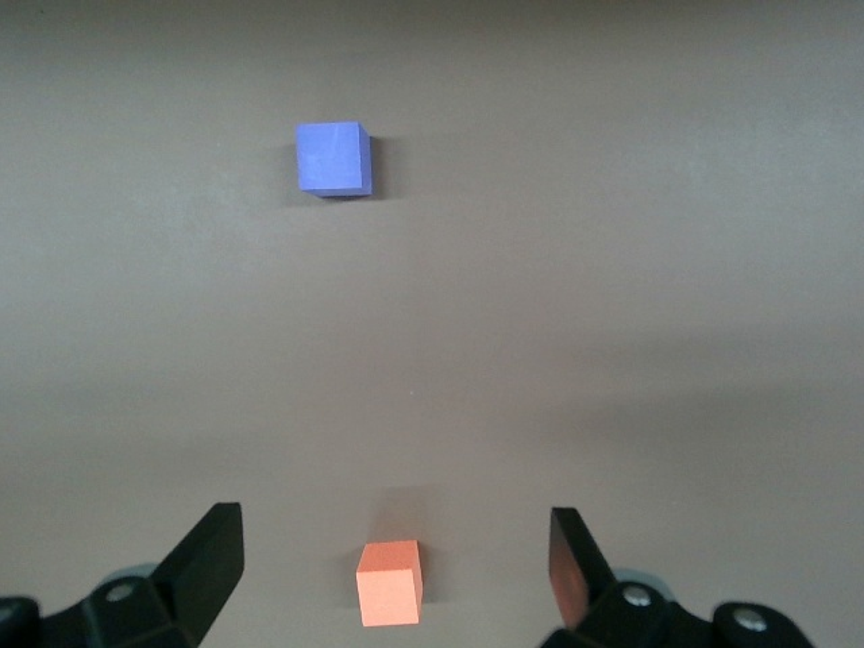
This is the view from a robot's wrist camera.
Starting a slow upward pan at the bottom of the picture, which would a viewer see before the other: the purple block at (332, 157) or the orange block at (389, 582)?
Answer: The orange block
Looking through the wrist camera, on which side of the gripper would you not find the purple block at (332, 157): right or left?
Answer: Right
